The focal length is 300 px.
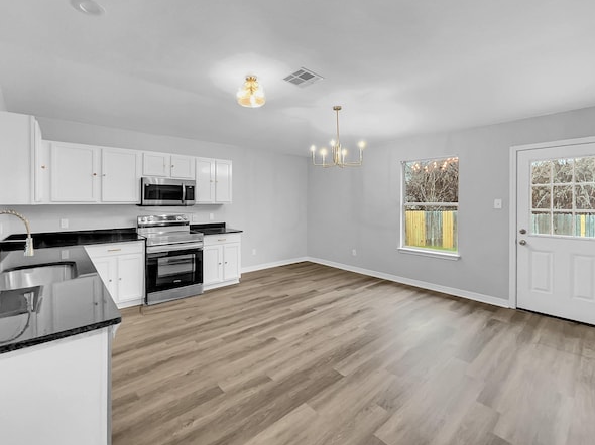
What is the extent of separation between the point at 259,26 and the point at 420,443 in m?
2.77

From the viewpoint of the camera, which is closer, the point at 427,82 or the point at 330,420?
the point at 330,420

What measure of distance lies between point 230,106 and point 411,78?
1.98 metres

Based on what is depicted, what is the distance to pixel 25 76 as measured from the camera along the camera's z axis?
8.55ft

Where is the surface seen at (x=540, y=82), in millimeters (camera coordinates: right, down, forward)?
(2235, -1300, 2778)

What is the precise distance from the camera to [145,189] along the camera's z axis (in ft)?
13.6

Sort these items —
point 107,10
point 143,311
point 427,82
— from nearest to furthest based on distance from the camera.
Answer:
1. point 107,10
2. point 427,82
3. point 143,311

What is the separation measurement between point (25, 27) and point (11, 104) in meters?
1.88

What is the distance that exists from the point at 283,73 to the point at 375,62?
781mm

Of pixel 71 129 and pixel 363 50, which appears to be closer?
pixel 363 50

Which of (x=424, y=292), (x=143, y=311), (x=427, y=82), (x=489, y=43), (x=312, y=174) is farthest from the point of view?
(x=312, y=174)

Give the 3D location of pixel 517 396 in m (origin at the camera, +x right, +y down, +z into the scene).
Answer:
(1.60, 1.26, 2.19)

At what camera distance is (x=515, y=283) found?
398cm

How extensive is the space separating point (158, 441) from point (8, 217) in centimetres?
335

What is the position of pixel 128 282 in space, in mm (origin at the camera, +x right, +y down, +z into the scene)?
(-2217, 785, 3811)

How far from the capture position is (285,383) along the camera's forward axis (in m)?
2.29

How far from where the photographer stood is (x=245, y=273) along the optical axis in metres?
5.76

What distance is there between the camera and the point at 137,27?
1.94 m

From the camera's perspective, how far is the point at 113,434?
1.75 m

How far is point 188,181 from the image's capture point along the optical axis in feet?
14.8

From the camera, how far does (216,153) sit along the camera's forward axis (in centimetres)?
541

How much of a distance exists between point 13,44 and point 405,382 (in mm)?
3913
